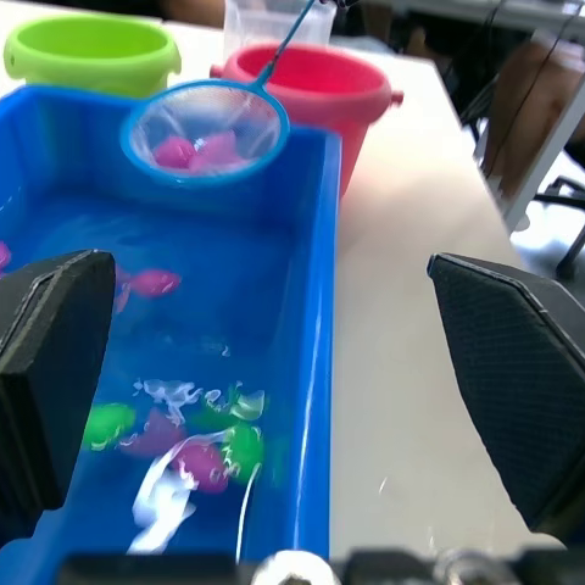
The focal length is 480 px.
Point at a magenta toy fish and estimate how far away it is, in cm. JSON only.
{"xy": [200, 460], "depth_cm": 16.8}
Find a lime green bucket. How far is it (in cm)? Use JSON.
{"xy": [140, 66], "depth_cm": 28.7}
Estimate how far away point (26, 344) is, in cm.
6.0
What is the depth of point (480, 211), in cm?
38.7
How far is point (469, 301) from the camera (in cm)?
8.5
